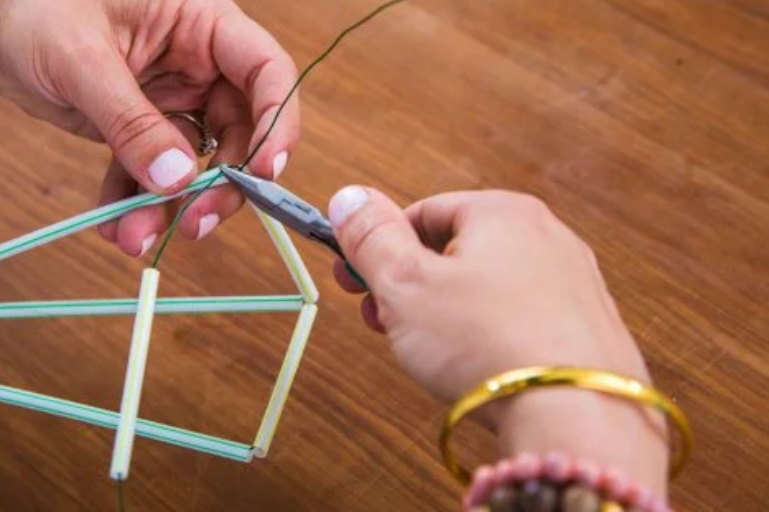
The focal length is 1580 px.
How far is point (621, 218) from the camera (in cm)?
61.2
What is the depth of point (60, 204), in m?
0.614
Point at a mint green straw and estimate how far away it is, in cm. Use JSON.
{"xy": [20, 399], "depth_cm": 53.4}
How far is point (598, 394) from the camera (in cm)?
41.9
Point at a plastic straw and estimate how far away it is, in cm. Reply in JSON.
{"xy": [78, 311], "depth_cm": 54.6}
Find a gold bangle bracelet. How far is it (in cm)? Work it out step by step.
Pixel: (557, 381)
Edges: (448, 410), (675, 404)
Size in pixels = √((675 − 448)² + (410 − 404)²) = 227 px
Real size ≈ 5.9 cm
Depth = focal length × real size / size in pixels = 1580 × 5.9 / 227 = 41.1 cm
